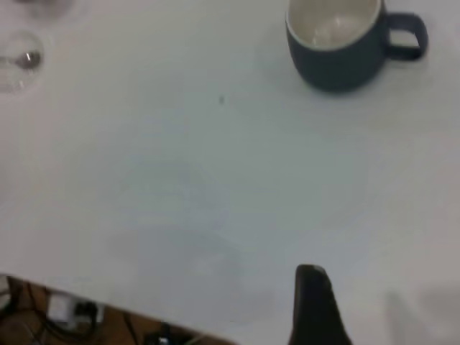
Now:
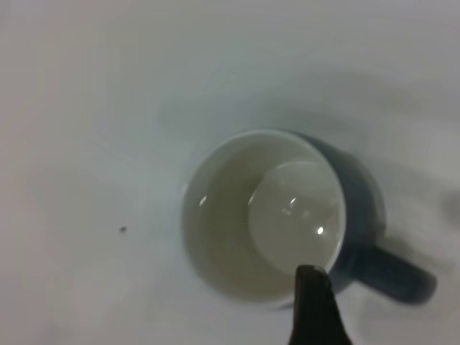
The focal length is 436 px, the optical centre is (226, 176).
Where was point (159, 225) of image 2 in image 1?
[248, 86]
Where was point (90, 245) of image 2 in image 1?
[199, 114]
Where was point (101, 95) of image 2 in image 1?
[189, 25]
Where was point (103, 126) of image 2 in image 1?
[195, 42]
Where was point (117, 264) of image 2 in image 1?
[221, 119]
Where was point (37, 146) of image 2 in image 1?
[144, 69]
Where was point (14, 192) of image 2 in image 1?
[130, 102]
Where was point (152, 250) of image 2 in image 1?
[245, 102]
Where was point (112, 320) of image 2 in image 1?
[224, 153]
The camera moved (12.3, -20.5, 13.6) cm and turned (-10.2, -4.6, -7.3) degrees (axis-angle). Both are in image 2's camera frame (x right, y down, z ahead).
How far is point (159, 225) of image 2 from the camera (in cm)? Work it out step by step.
Match in image 1: (248, 86)
Lens distortion: small
With the camera's turn undone = (248, 86) rotated by (10.2, 4.6, 7.3) degrees = (303, 6)
Shift in y = 6 - 225 = -219 px
Pixels from centre = 6 - 176 = -170 px
Depth = (focal length * move down - pixels from centre * move ahead) / shift = (436 * (-20.5) - (-170) * 13.6) / (-219) = (-8938 - (-2312)) / (-219) = -6626 / (-219) = 30.3 cm
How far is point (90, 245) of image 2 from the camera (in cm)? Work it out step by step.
Match in image 1: (199, 114)
Lens distortion: small
With the camera's turn undone = (199, 114) rotated by (10.2, 4.6, 7.3) degrees = (247, 31)
Shift in y = 31 - 245 = -214 px
Pixels from centre = 31 - 176 = -145 px
Depth = (focal length * move down - pixels from centre * move ahead) / shift = (436 * (-20.5) - (-145) * 13.6) / (-214) = (-8938 - (-1972)) / (-214) = -6966 / (-214) = 32.6 cm
